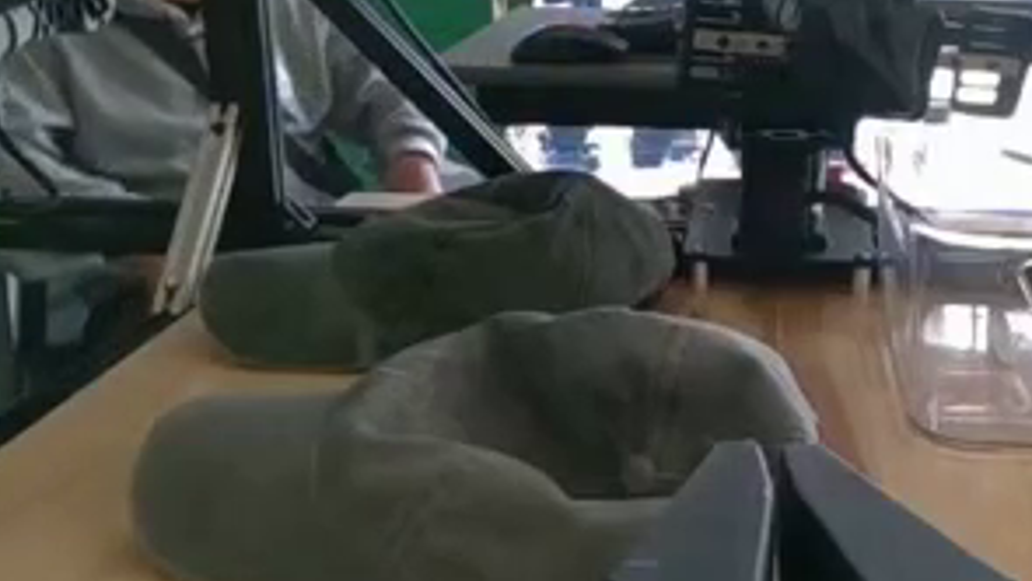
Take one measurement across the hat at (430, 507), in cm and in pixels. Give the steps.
True size ≈ 24.3 cm
Edges: (181, 578), (803, 402)
Size in pixels = √((803 − 181)² + (578 − 402)²) = 646 px
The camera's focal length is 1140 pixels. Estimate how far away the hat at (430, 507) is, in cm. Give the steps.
Depth = focal length × true size / size in pixels = 1140 × 24.3 / 646 = 42.9 cm
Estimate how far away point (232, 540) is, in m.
0.419
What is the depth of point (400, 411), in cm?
44.3
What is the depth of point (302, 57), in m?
0.792
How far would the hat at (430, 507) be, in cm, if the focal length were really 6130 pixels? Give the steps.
Depth = focal length × true size / size in pixels = 6130 × 24.3 / 646 = 230.6 cm
